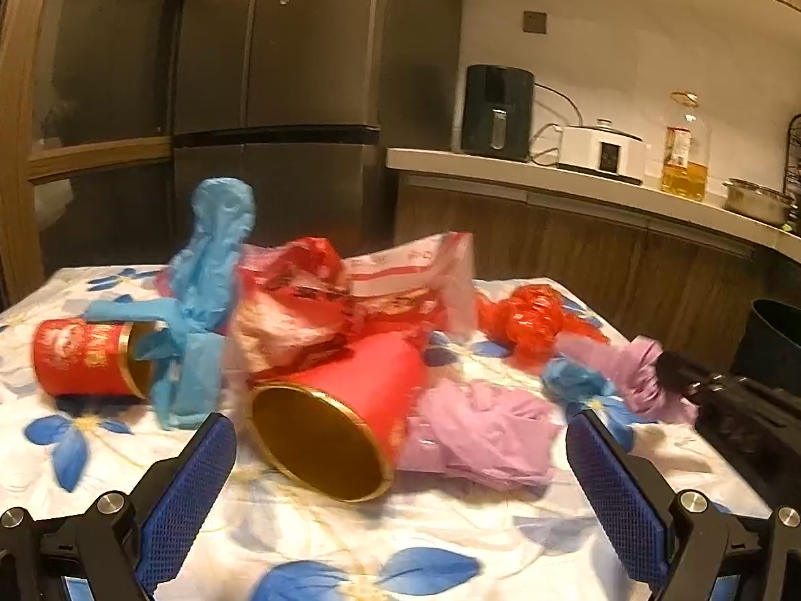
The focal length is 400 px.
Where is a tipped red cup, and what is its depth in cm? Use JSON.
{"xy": [344, 403], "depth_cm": 16.5}
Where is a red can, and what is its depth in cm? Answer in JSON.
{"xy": [77, 357], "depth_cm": 18.2}
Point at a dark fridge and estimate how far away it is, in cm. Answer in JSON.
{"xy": [285, 77], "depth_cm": 82.9}
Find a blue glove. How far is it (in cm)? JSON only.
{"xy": [207, 298], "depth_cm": 23.1}
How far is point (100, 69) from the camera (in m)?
0.798
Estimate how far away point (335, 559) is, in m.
0.150
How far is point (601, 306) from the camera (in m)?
0.869
